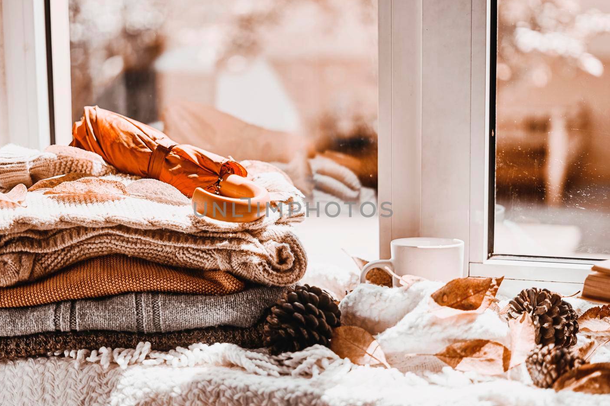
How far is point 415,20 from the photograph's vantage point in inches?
33.5

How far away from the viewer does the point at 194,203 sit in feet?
1.85

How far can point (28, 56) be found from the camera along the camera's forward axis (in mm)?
1050

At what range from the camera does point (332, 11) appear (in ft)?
2.97

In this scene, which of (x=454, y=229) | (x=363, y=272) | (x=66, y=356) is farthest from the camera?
(x=454, y=229)

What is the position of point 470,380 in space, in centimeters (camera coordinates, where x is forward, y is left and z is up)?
(49, -15, -17)

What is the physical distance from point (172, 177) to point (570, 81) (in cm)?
61

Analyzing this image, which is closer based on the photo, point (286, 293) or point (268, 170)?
point (286, 293)

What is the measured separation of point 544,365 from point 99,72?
3.04ft

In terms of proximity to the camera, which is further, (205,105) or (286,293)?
(205,105)

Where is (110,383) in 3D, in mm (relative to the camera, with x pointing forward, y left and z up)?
(519, 193, -180)

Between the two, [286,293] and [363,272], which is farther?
[363,272]

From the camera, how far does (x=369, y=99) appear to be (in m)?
0.91

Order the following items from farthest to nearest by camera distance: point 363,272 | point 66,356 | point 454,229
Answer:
point 454,229
point 363,272
point 66,356

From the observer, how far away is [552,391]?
451 mm

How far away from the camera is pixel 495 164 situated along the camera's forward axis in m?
0.86

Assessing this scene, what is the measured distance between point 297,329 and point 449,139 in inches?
17.8

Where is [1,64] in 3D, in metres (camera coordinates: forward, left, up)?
(1.06, 0.62, 0.28)

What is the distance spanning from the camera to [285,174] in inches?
36.4

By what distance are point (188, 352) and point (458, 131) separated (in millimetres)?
549

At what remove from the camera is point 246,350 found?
563mm

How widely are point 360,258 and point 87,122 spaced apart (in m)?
0.47

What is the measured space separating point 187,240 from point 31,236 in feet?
0.52
